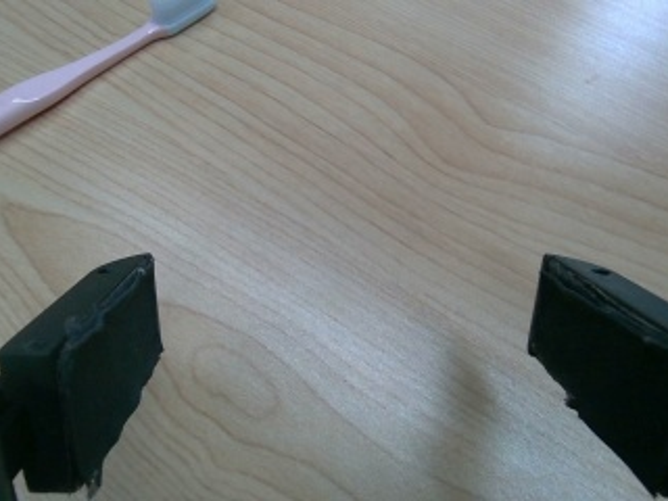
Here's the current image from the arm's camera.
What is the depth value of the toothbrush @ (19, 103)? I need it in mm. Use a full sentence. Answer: From the viewpoint of this photo, the toothbrush @ (19, 103) is 144 mm away.
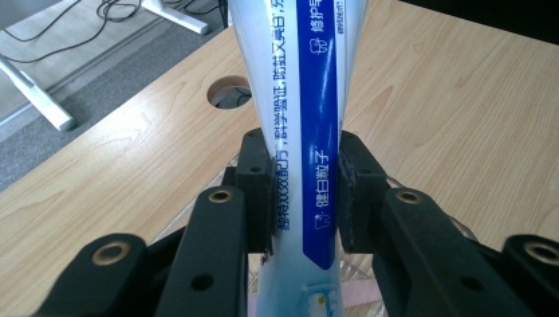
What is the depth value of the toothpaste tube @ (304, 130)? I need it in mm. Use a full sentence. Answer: From the viewpoint of this photo, the toothpaste tube @ (304, 130) is 88 mm away.
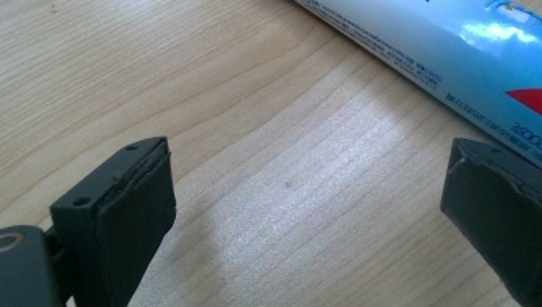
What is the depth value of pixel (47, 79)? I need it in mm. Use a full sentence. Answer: From the viewpoint of this photo, pixel (47, 79) is 147 mm away.
